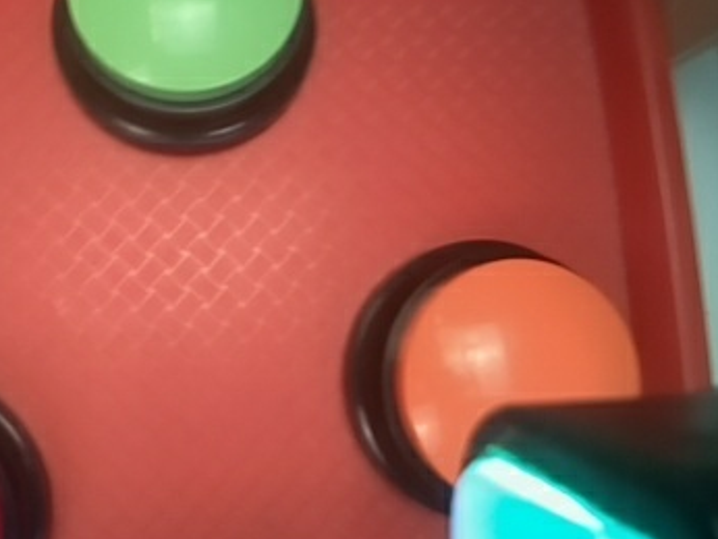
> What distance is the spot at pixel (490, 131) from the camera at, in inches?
9.7 inches
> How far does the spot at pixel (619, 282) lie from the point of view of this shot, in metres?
0.252 metres
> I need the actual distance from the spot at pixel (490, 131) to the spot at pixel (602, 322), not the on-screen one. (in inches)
3.0 inches
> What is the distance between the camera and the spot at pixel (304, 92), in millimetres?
233 millimetres
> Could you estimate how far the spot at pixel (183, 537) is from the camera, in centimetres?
20.4 centimetres
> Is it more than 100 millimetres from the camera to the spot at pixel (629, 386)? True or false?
True
